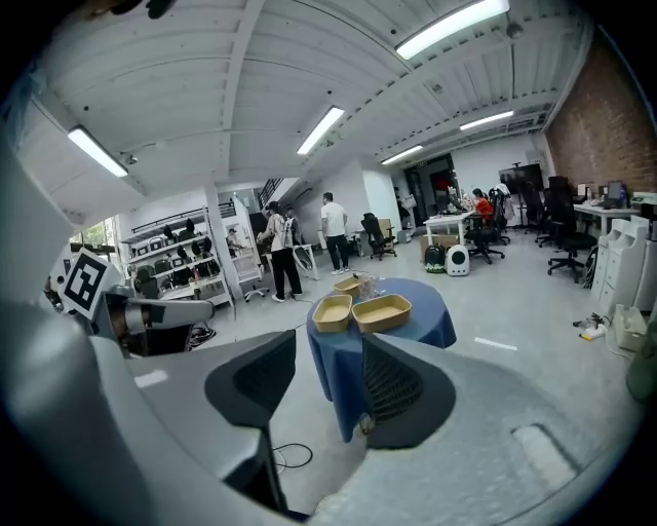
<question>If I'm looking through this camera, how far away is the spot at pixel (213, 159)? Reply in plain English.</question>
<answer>The spot at pixel (213, 159) has a depth from the camera of 7.5ft.</answer>
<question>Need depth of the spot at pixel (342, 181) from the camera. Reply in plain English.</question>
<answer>The range from the camera to the spot at pixel (342, 181) is 14.4ft.</answer>
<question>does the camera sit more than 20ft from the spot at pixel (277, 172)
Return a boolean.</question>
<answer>False</answer>
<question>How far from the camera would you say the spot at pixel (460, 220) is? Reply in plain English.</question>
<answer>In this image, the depth of the spot at pixel (460, 220) is roughly 5.6ft.</answer>
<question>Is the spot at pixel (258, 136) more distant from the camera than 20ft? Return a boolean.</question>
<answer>False</answer>
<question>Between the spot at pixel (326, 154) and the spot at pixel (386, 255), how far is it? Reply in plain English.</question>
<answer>A straight line from the spot at pixel (386, 255) to the spot at pixel (326, 154) would be 9.6ft long.</answer>
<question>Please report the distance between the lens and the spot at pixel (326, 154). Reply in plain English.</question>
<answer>The estimated depth of the spot at pixel (326, 154) from the camera is 11.3ft.</answer>
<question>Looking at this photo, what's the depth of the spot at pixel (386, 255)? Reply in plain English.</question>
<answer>The z-distance from the camera to the spot at pixel (386, 255) is 12.1ft.</answer>
